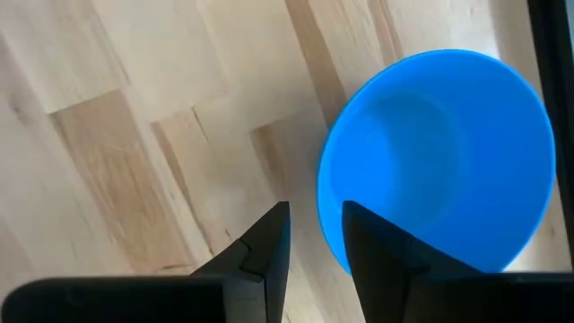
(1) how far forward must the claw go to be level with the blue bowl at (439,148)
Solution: around 0.08 m
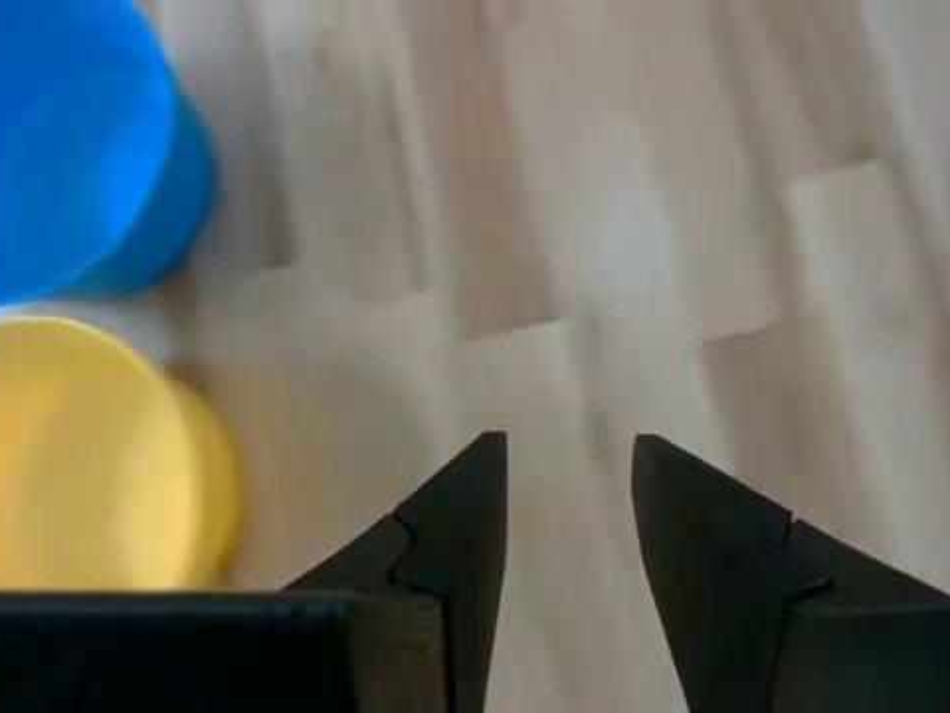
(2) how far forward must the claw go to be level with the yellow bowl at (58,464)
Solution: around 0.12 m
